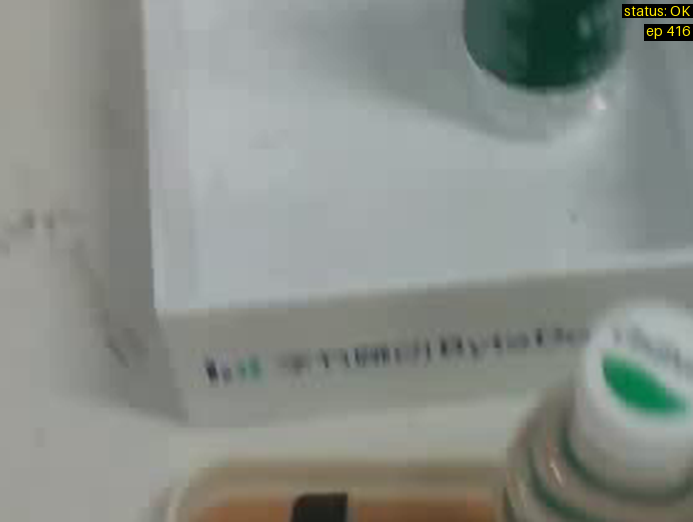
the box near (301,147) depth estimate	22.7 inches.
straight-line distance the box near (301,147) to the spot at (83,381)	4.8 inches.
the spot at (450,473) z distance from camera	19.5 inches.
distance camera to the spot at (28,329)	21.5 inches.
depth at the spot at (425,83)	23.2 inches.
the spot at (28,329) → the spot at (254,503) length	4.3 inches.
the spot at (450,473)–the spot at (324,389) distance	2.0 inches.
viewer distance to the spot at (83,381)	21.0 inches.
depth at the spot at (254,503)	19.7 inches.
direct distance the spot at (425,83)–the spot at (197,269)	4.7 inches.
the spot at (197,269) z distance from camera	21.5 inches.
